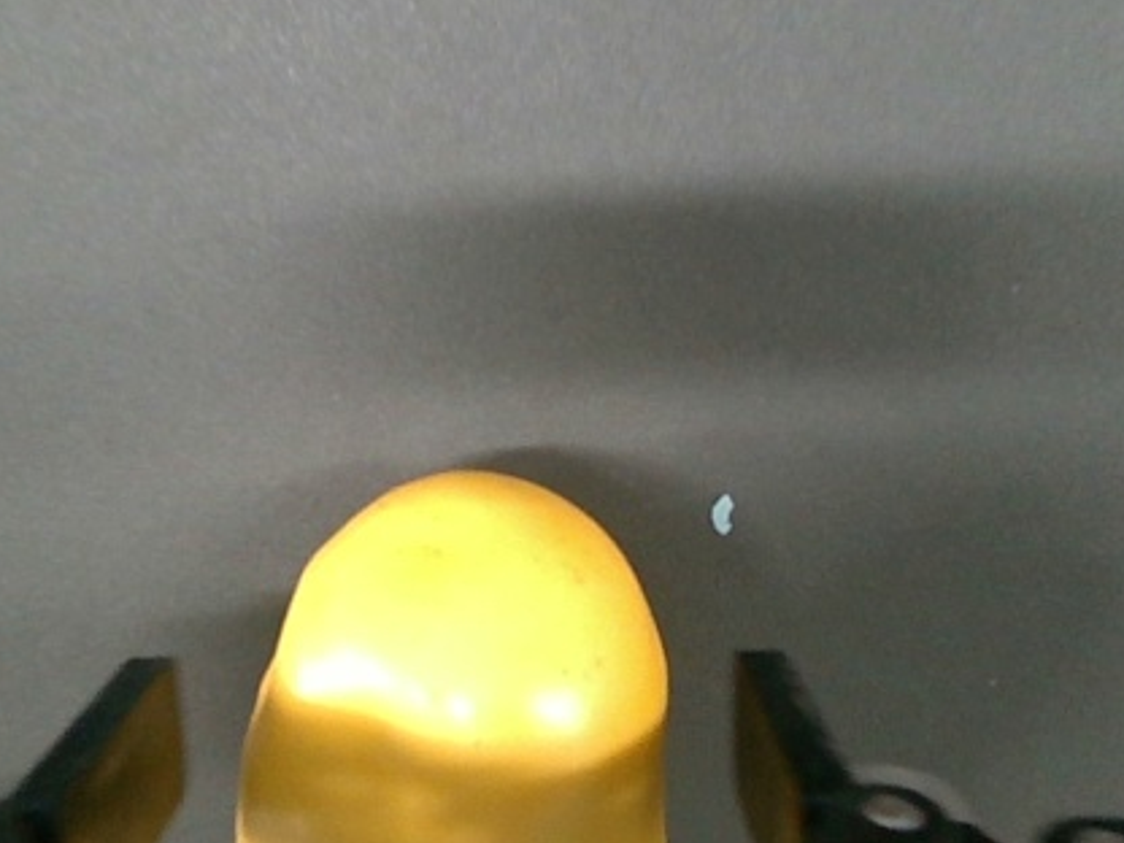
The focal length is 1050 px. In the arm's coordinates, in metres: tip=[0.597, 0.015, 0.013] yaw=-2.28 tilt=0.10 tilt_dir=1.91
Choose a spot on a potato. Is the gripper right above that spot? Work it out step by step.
Potato: at (457, 717)
Spot straight below the gripper: (461, 731)
Gap right in the picture ≈ 0.002 m
Gap up in the picture ≈ 0.019 m
Picture right, in the arm's axes = (cos(yaw), sin(yaw)) = (cos(-2.28), sin(-2.28)) = (-0.651, -0.759)
Picture up, in the arm's axes = (-sin(yaw), cos(yaw)) = (0.759, -0.651)
Move = gap right × picture right + gap up × picture up = 0.002 × (-0.651, -0.759) + 0.019 × (0.759, -0.651) = (0.013, -0.014) m
Target = tip + move = (0.597, 0.015) + (0.013, -0.014) = (0.610, 0.001) m
Distance to move = √(0.013² + (-0.014)²) = 0.019 m
Lined up (within 0.02 m)? 0.019 < 0.02, so yes
